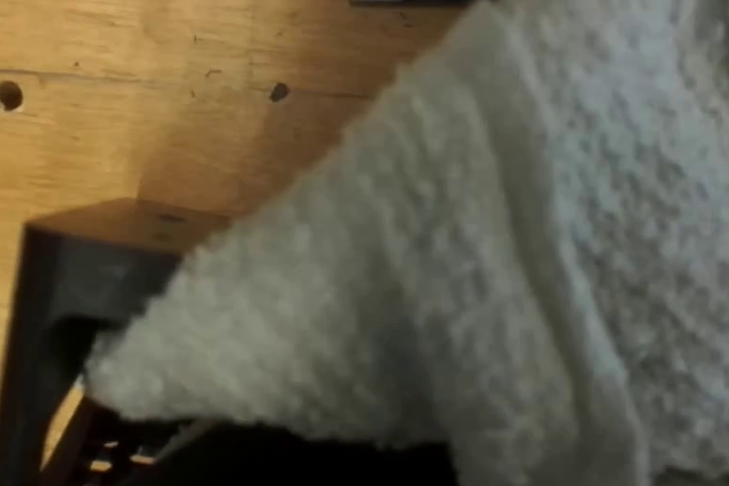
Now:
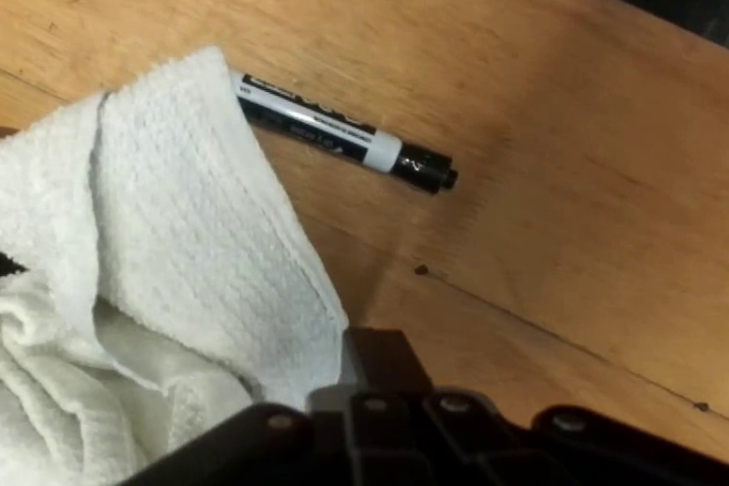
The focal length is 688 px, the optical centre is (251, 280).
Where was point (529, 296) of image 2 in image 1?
out of view
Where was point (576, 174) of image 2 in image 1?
out of view
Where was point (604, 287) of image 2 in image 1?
out of view
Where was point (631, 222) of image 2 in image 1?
out of view
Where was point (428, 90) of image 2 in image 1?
out of view
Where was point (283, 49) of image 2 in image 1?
out of view
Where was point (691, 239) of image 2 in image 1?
out of view
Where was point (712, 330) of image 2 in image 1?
out of view
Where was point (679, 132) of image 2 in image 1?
out of view
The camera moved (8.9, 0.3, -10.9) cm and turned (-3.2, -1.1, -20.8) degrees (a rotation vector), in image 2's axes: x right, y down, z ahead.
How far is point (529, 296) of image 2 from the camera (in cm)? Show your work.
Same point in image 1: out of view, so can't triangulate
Depth: about 32.3 cm
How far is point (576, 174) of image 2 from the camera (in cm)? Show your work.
Same point in image 1: out of view, so can't triangulate
Depth: about 31.2 cm
